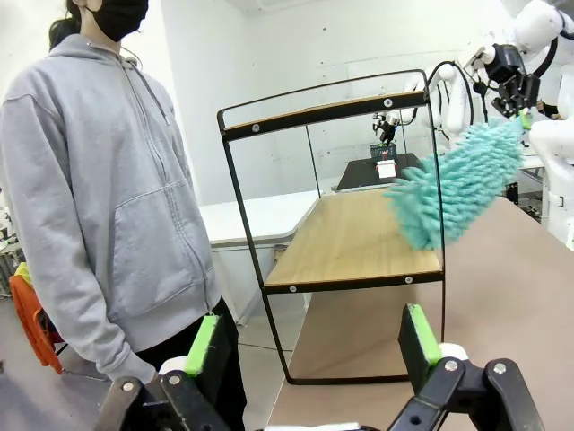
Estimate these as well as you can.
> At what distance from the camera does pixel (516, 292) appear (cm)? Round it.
Somewhere near 47 cm.
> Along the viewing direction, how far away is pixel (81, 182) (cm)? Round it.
Roughly 42 cm.
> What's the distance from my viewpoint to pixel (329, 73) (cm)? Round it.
About 322 cm.
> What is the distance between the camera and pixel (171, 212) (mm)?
Roughly 572 mm from the viewpoint.
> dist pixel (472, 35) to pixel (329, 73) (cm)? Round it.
I'd say 168 cm.
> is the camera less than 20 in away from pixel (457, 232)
yes
